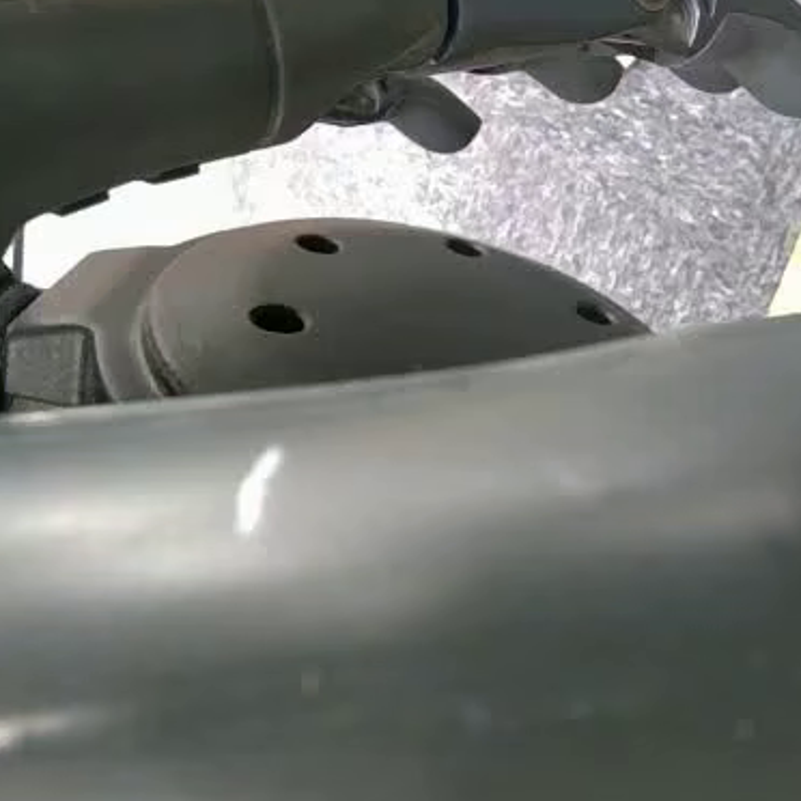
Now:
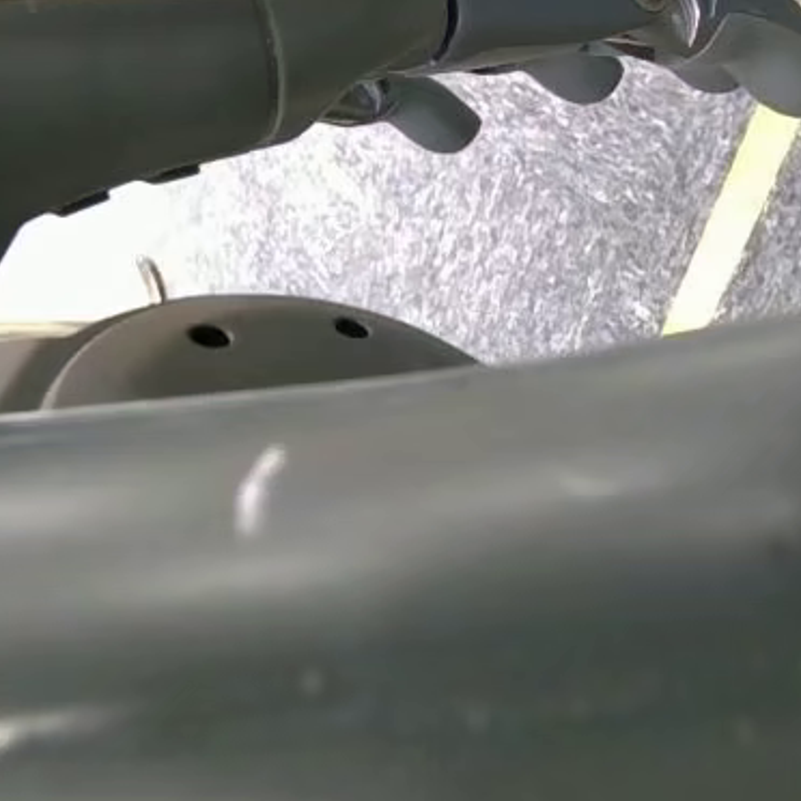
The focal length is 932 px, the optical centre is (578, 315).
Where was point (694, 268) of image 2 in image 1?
[785, 284]
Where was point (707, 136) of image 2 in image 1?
[796, 149]
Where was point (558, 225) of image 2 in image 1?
[643, 248]
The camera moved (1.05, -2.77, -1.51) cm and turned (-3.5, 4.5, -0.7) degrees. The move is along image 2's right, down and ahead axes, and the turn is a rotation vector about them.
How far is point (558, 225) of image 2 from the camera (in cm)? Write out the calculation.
In image 1: (643, 248)
Lens distortion: small
Without the rotation = (643, 248) rotated by (3.5, -4.5, 0.7) degrees = (571, 191)
Shift in y = 191 - 225 = -34 px
Pixels from centre = 191 - 315 = -124 px
Depth = (focal length * move down - pixels from centre * move ahead) / shift = (932 * (-2.77) - (-124) * (-1.51)) / (-34) = (-2581.64 - 187.24) / (-34) = -2768.88 / (-34) = 81.4 cm
